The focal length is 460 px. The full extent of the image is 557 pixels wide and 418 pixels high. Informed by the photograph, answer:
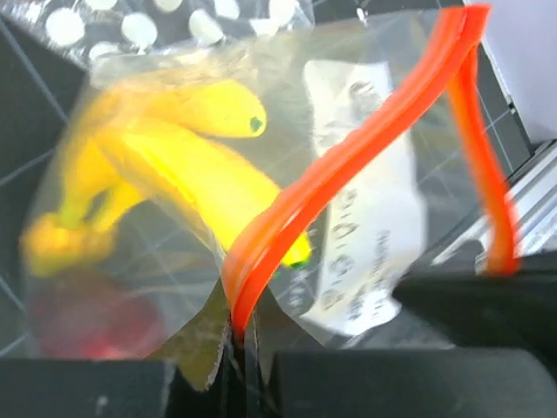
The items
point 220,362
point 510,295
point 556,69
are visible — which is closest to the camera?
point 220,362

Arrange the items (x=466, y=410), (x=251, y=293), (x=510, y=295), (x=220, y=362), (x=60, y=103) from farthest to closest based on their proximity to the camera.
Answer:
(x=60, y=103)
(x=510, y=295)
(x=251, y=293)
(x=220, y=362)
(x=466, y=410)

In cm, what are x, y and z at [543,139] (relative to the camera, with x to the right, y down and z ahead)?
(35.3, -9.2, 63.1)

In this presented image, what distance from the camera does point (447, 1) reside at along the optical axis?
539 millimetres

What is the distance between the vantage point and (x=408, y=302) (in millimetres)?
200

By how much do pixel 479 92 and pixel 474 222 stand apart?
154 millimetres

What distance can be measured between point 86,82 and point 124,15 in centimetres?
6.3

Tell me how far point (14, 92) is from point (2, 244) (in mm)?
116

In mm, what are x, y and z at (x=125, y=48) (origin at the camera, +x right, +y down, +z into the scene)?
(-125, -131, 372)

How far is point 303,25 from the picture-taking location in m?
0.436

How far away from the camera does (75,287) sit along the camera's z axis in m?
0.334

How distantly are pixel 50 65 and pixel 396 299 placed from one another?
1.029 ft

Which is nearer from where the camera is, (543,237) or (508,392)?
(508,392)

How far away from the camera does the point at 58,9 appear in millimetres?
351

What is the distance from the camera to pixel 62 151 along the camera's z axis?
355mm

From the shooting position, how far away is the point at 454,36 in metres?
0.129

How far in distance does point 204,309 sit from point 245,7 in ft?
1.202

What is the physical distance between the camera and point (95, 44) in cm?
36.3

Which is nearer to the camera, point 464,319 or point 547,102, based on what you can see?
point 464,319

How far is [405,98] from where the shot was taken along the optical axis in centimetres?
12.2

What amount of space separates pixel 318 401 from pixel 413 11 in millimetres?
549

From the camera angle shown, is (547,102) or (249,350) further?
(547,102)

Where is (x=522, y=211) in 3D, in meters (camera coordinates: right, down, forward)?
(0.302, 0.004, 0.583)
